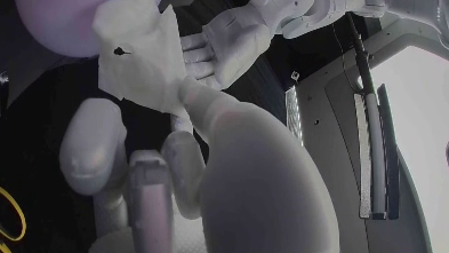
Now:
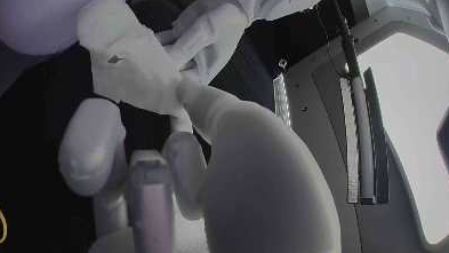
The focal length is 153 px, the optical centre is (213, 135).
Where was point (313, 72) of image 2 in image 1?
[326, 86]
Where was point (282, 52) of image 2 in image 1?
[295, 64]
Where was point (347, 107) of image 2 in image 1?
[361, 123]
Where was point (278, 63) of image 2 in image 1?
[290, 75]
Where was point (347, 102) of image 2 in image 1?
[361, 118]
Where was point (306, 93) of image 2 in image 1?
[319, 106]
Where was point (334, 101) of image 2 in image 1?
[346, 115]
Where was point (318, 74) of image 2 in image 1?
[330, 88]
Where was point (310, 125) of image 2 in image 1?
[322, 139]
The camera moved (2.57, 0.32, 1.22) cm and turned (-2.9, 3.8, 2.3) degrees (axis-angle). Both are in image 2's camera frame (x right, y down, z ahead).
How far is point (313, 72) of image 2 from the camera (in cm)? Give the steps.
Match in image 1: (326, 86)
Lens distortion: too large to triangulate
Estimated depth ~ 200.3 cm
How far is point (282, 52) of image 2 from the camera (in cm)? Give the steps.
Match in image 1: (295, 64)
Lens distortion: too large to triangulate
Estimated depth ~ 239.1 cm
